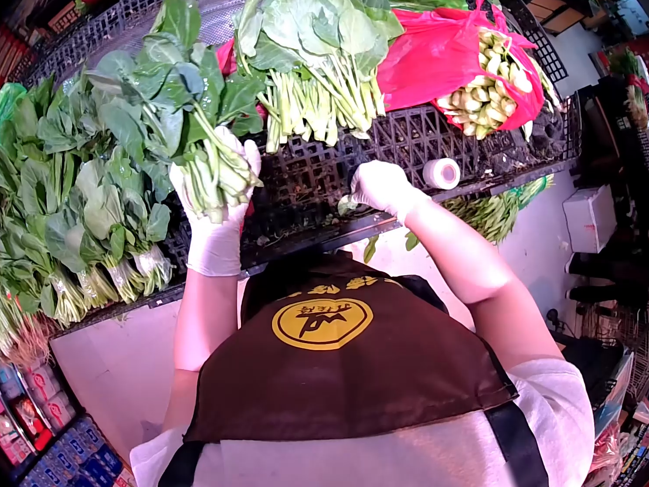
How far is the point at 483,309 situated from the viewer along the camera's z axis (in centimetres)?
27.4

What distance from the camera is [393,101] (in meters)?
0.417

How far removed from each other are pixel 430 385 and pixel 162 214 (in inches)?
16.55

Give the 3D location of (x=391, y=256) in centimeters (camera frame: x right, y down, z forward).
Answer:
(33.0, 6.7, 130.1)

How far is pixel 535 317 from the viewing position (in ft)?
0.713

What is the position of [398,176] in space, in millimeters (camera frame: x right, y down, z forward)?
(111, -102, 387)

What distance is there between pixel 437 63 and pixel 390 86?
10.3 cm

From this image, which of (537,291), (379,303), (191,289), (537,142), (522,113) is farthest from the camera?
(537,291)

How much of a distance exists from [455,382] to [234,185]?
0.243 metres

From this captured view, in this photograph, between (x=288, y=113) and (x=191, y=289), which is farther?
(x=288, y=113)

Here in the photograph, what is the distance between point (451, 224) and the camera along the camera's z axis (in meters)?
0.302

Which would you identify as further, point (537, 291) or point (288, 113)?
point (537, 291)

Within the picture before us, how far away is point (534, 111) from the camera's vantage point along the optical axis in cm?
36.3

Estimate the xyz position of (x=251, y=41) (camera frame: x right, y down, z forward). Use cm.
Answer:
(-12.4, -32.0, 32.8)

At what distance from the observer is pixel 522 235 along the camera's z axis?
1.442 metres

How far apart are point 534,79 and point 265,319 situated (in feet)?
1.924

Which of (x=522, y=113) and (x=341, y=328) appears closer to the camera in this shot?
(x=341, y=328)

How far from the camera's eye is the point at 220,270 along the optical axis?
0.963 feet

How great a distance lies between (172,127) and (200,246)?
0.462 ft

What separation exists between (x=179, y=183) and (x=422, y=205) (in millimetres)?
296

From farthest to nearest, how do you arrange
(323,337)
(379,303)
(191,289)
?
(191,289), (379,303), (323,337)

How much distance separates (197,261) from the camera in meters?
0.285

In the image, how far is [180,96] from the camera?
0.180 metres
